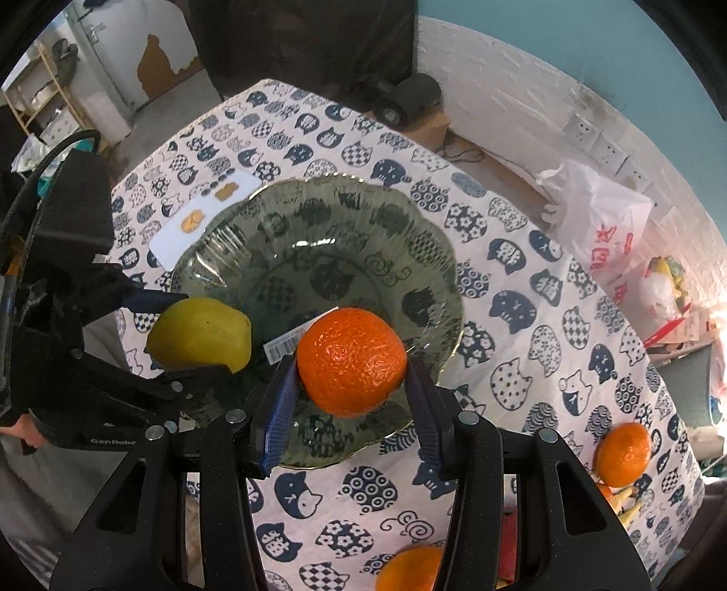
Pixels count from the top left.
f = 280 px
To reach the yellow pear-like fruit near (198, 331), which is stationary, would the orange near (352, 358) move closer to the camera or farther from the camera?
Farther
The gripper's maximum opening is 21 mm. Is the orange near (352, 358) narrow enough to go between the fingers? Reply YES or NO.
NO
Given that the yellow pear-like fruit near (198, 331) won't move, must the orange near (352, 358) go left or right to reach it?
Left
